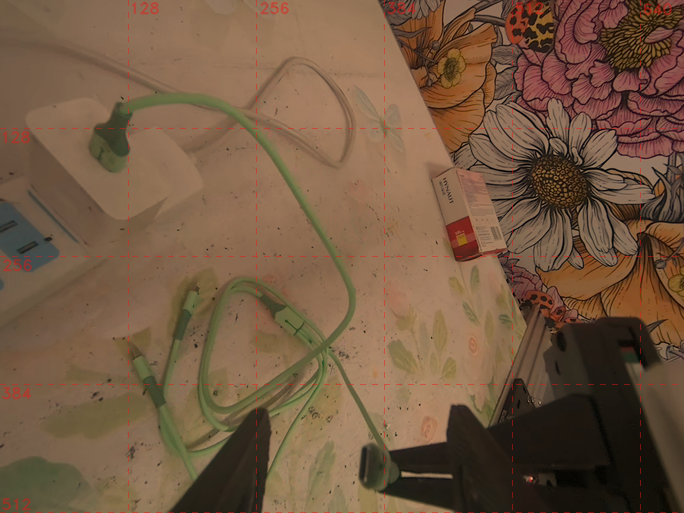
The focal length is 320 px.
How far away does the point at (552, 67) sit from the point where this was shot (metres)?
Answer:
0.52
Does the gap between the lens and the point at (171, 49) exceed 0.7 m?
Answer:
no
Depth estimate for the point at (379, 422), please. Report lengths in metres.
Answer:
0.32
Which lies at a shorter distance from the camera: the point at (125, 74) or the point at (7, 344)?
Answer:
point at (7, 344)
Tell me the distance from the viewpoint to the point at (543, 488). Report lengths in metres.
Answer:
0.11
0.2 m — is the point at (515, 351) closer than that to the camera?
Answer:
no
